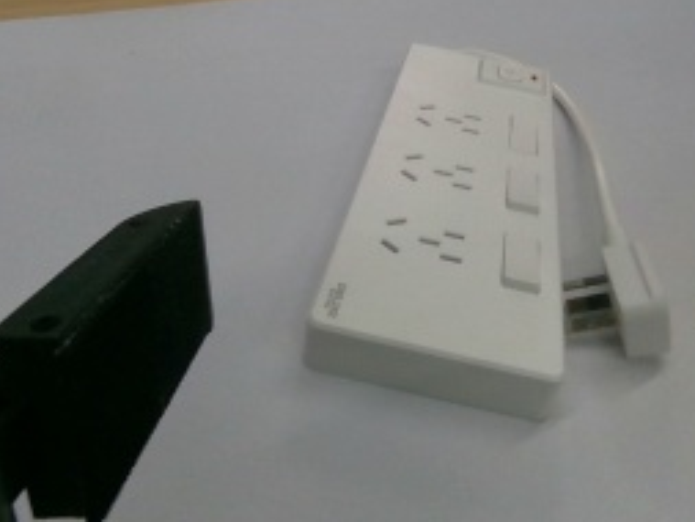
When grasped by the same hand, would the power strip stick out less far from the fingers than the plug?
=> No.
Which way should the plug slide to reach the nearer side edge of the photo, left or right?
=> Right.
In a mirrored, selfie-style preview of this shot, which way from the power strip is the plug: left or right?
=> Left.
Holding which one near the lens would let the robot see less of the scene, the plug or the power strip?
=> The power strip.
